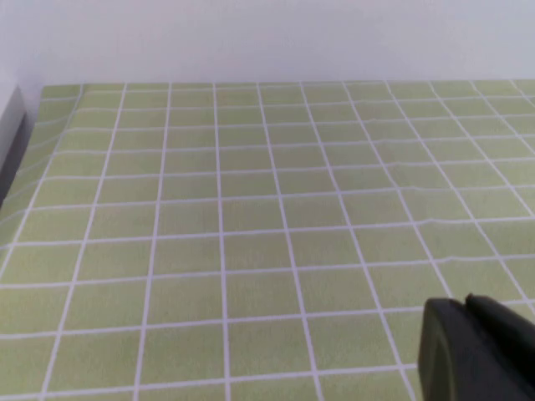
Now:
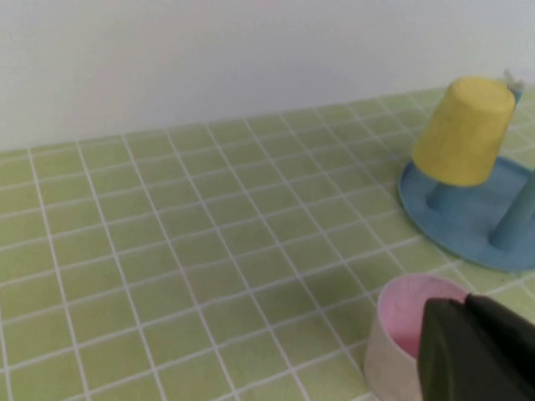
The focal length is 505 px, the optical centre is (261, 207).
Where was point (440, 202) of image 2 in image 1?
out of view
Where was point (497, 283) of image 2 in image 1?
out of view
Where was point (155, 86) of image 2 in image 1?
[385, 40]
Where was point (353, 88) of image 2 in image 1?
out of view
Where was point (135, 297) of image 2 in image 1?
[354, 205]
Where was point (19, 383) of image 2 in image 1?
[241, 245]
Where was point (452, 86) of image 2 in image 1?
out of view
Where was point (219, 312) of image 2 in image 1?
[446, 232]
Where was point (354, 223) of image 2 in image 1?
out of view
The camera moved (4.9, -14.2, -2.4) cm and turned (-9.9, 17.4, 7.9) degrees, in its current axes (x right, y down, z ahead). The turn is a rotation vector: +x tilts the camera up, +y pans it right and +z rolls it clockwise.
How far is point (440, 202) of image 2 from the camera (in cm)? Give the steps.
Match in image 1: out of view, so can't triangulate
Estimated depth: about 51.4 cm
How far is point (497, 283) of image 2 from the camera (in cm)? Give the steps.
Match in image 1: out of view, so can't triangulate
Estimated depth: about 46.5 cm
